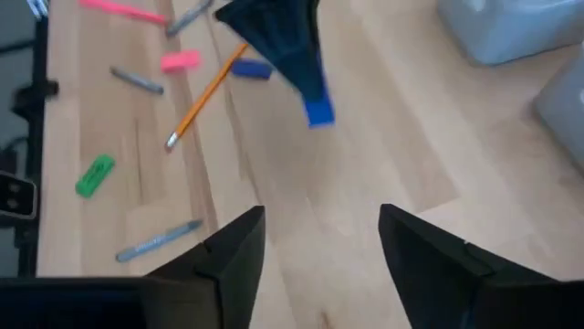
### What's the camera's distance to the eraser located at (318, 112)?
Roughly 200 mm

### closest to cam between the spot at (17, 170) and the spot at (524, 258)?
The spot at (524, 258)

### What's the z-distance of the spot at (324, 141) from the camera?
Roughly 321 mm

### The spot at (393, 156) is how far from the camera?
Roughly 308 mm

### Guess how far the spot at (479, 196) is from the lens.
Roughly 284 mm

